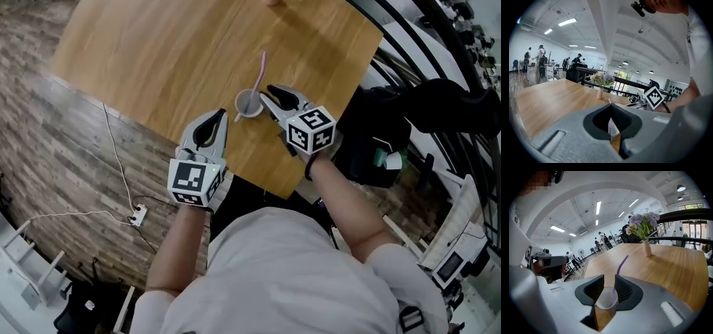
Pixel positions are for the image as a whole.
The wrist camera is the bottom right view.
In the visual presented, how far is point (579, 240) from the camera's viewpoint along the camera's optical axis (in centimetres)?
497.7

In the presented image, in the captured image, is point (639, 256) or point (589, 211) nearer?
point (639, 256)

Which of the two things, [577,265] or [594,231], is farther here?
[594,231]

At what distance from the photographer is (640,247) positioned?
0.506 meters

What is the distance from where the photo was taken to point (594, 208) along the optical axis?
288.4 cm

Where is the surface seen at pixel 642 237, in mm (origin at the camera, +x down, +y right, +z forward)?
(-101, 218, 289)

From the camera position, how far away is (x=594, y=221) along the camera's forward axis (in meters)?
4.794

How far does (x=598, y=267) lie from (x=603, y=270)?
0.098 m

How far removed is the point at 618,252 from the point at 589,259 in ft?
14.837

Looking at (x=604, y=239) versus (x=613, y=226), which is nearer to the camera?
(x=604, y=239)

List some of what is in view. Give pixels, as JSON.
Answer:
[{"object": "cup", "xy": [604, 300]}]

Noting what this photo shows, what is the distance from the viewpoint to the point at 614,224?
5.569 meters

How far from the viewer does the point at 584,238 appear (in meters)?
5.091

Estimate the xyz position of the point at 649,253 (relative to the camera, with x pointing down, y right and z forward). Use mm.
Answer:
(14, 282, 300)

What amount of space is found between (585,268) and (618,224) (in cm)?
602.1

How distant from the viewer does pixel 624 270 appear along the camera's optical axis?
12.31 inches

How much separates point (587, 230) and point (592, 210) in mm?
2566

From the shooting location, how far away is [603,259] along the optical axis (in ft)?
2.287
